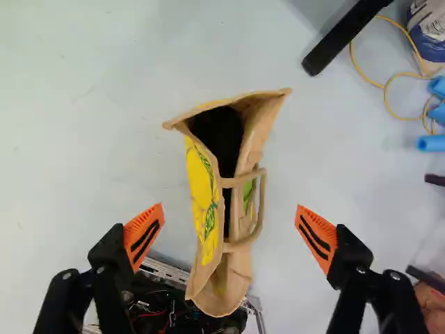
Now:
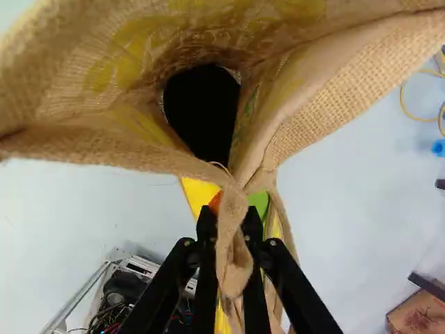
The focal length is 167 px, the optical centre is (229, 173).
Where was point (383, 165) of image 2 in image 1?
[372, 162]
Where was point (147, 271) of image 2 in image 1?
[153, 270]
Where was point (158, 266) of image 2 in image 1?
[164, 265]
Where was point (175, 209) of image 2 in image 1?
[179, 210]
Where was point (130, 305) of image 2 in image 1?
[138, 302]
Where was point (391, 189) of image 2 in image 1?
[381, 185]
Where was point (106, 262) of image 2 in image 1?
hidden
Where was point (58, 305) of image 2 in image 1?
hidden
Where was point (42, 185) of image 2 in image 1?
[54, 191]
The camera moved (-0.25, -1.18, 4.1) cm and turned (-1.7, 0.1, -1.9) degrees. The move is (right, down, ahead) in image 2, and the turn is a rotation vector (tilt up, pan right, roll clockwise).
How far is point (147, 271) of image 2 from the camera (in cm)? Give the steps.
In image 1: (153, 270)
Lens distortion: small
Corrected for the turn = (153, 270) rotated by (1.7, -0.1, 1.9) degrees = (151, 261)
Shift in y = 261 − 271 = -10 px
Pixels from centre = 261 − 173 = 88 px
Depth = (focal length × move down − pixels from centre × move ahead) / shift = (167 × (-1.18) − 88 × 4.1) / (-10) = (-197.06 − 360.8) / (-10) = -557.86 / (-10) = 55.8 cm
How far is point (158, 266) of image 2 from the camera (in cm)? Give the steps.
In image 1: (164, 265)
Lens distortion: small
Corrected for the turn = (164, 265) rotated by (1.7, -0.1, 1.9) degrees = (162, 257)
Shift in y = 257 − 266 = -9 px, too small to triangulate
Depth ≈ 56.7 cm
